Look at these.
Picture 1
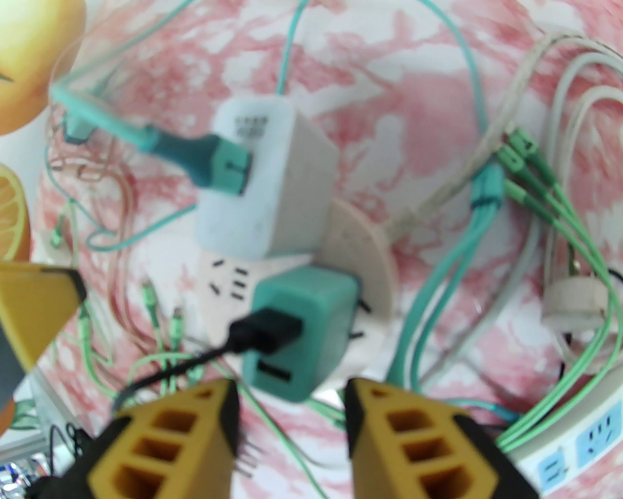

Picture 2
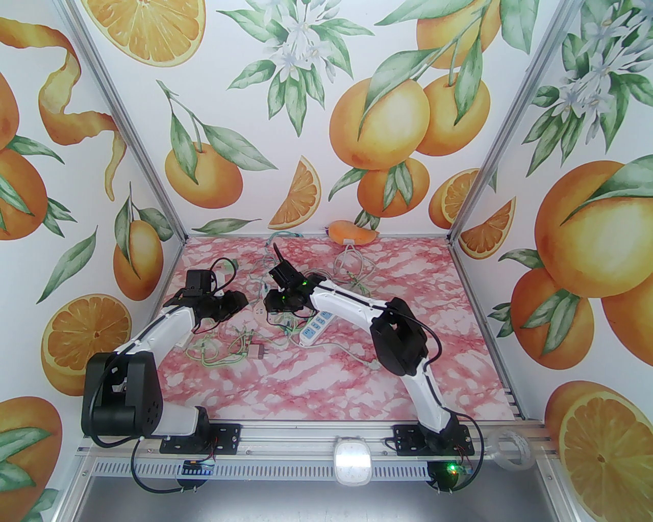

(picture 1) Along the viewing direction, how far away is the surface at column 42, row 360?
34.9 centimeters

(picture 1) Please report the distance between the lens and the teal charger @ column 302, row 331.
9.0 centimeters

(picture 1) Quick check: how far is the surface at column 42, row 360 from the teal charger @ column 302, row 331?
49.4 centimeters

